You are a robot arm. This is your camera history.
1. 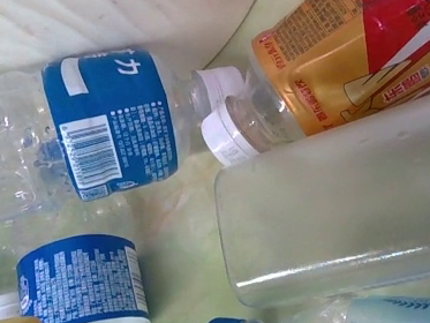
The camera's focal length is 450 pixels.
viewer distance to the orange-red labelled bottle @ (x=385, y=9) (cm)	14.9
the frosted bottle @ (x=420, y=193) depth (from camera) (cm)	13.3
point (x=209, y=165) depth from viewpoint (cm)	24.6
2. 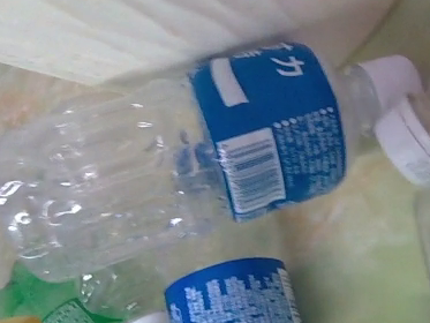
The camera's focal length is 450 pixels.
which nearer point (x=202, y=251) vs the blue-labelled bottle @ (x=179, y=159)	blue-labelled bottle @ (x=179, y=159)
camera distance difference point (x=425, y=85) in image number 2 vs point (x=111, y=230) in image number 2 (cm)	3.0
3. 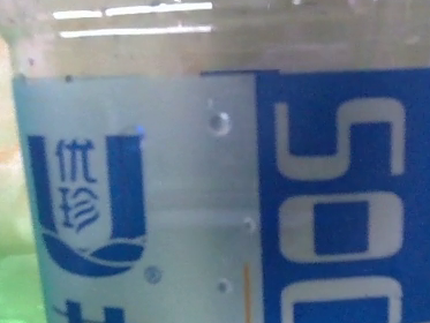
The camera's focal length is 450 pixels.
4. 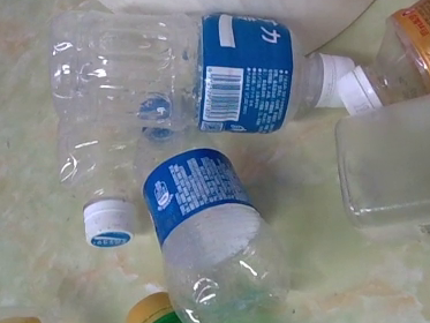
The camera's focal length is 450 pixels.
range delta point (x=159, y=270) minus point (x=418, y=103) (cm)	11.2
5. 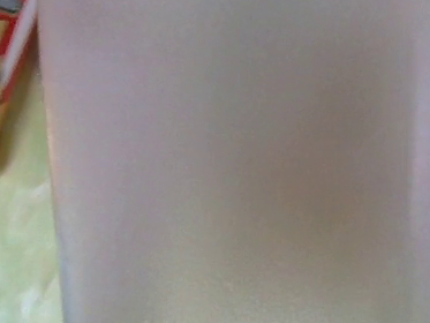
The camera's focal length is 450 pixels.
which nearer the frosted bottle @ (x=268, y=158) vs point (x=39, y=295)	frosted bottle @ (x=268, y=158)
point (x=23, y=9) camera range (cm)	12.8
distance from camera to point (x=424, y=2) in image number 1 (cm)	14.4
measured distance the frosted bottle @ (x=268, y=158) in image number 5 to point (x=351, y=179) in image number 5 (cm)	1.0
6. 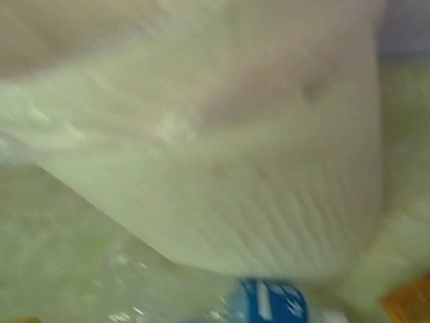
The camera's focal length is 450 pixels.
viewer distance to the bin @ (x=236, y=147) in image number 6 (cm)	20.4
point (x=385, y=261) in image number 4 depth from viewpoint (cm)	22.4
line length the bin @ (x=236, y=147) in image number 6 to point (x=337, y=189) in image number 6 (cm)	10.9
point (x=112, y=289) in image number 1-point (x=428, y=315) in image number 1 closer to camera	point (x=428, y=315) in image number 1
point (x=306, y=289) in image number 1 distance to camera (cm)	15.1
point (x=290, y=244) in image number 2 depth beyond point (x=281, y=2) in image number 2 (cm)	5.6
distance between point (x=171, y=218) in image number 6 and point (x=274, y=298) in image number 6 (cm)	11.2
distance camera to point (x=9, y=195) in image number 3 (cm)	12.7
